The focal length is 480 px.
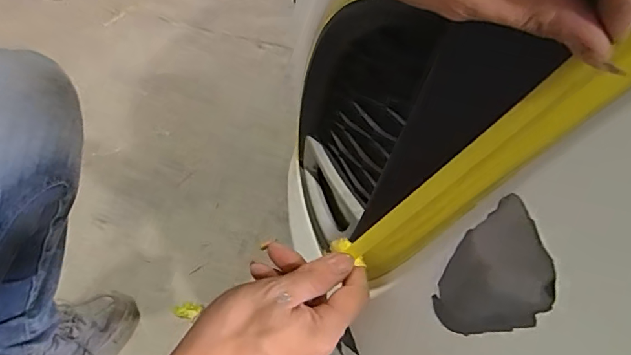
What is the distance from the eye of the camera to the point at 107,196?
3.290 ft

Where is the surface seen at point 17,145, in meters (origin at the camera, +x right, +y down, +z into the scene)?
(-0.260, -0.027, 0.427)

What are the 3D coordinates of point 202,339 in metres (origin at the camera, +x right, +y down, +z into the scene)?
(-0.068, 0.096, 0.282)

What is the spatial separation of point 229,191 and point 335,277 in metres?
0.731

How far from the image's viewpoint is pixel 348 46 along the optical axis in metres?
0.367

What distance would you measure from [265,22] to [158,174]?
95.3 cm

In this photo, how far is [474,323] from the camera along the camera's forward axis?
0.931 feet

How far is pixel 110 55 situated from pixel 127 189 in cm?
70.3

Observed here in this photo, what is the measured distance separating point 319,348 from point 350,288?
0.153 feet

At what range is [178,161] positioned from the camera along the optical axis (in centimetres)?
110.7

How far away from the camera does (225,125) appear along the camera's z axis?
123.8 cm

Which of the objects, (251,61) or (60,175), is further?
(251,61)

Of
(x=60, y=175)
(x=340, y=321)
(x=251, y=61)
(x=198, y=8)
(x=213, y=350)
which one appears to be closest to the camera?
(x=213, y=350)

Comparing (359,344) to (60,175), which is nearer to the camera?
(359,344)

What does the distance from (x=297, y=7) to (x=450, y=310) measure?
1.710 meters

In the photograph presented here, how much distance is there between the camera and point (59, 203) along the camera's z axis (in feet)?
1.638

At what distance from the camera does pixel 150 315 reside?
2.589 feet

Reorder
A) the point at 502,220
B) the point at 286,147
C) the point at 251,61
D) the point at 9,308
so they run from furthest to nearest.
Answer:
the point at 251,61
the point at 286,147
the point at 9,308
the point at 502,220

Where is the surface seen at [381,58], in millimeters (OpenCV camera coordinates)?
(44, -78, 326)

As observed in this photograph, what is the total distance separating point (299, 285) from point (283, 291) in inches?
0.49

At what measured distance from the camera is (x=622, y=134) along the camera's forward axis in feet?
0.968

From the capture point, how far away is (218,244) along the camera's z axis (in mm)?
921

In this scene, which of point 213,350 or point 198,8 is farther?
point 198,8
